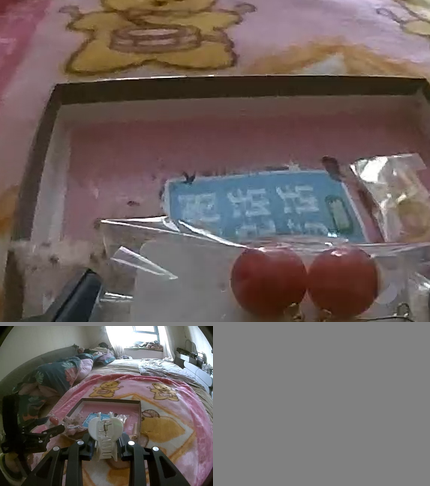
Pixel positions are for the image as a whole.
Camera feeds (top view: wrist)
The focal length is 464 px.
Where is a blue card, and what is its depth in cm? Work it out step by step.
Pixel: (266, 207)
Edges: (163, 208), (355, 204)
Size in the image = sqrt((355 - 163)^2 + (208 - 204)^2) = 192 px
Physical size: about 12.6 cm
Distance = focal length * physical size / size in the image = 464 * 12.6 / 192 = 30.4 cm
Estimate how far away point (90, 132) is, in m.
0.33
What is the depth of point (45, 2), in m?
0.47
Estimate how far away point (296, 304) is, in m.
0.10
